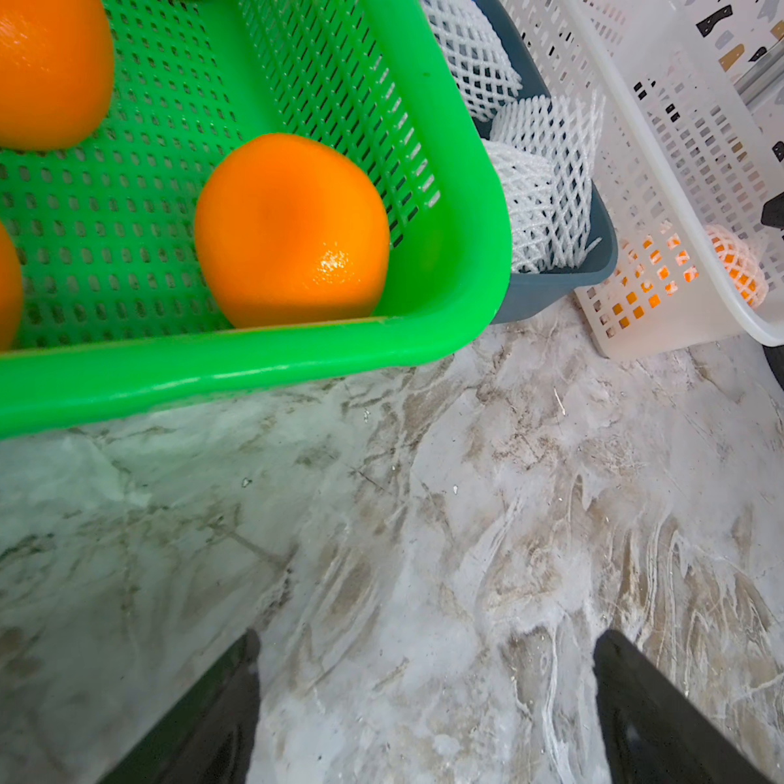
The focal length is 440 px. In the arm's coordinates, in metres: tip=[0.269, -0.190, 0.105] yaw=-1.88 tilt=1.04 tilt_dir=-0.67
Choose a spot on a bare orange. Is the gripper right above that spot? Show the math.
Bare orange: at (4, 69)
Going straight down, the gripper lands at: (302, 653)
Offset right in the image ≈ -0.127 m
Offset up in the image ≈ 0.151 m
Image right, in the arm's axes = (cos(yaw), sin(yaw)) = (cos(-1.88), sin(-1.88)) = (-0.304, -0.953)
Image up, in the arm's axes = (-sin(yaw), cos(yaw)) = (0.953, -0.304)
Move = offset right * image right + offset up * image up = -0.127 * (-0.304, -0.953) + 0.151 * (0.953, -0.304) = (0.183, 0.075) m
Goal = tip + move = (0.269, -0.190) + (0.183, 0.075) = (0.452, -0.115) m
Length of the move = sqrt(0.183^2 + 0.075^2) = 0.198 m
Lined up (within 0.02 m)? 0.198 >= 0.02, so no
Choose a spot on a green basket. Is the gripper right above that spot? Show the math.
Green basket: at (335, 72)
Going straight down, the gripper lands at: (302, 653)
Offset right in the image ≈ -0.032 m (as if seen from straight overhead; perspective puts the point's pixel right of the landing spot)
Offset up in the image ≈ 0.213 m
Image right, in the arm's axes = (cos(yaw), sin(yaw)) = (cos(-1.88), sin(-1.88)) = (-0.304, -0.953)
Image up, in the arm's axes = (-sin(yaw), cos(yaw)) = (0.953, -0.304)
Move = offset right * image right + offset up * image up = -0.032 * (-0.304, -0.953) + 0.213 * (0.953, -0.304) = (0.213, -0.034) m
Goal = tip + move = (0.269, -0.190) + (0.213, -0.034) = (0.482, -0.224) m
Length of the move = sqrt(0.213^2 + (-0.034)^2) = 0.216 m
Lined up (within 0.02 m)? 0.216 >= 0.02, so no
